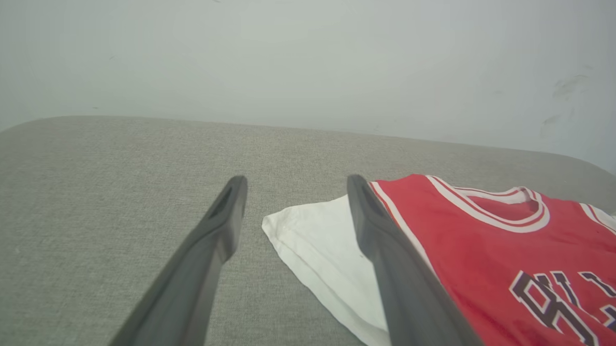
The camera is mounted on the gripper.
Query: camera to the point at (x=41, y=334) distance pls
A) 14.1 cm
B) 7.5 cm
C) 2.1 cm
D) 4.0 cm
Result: A
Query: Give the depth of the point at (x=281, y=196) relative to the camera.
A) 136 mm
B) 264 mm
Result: B
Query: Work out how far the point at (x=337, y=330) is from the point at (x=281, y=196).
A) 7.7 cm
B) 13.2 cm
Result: B
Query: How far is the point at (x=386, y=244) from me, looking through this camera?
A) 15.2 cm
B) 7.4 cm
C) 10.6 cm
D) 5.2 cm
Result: B
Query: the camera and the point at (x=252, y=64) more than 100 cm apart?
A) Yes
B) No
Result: B
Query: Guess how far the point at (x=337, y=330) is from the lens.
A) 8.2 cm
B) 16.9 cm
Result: B
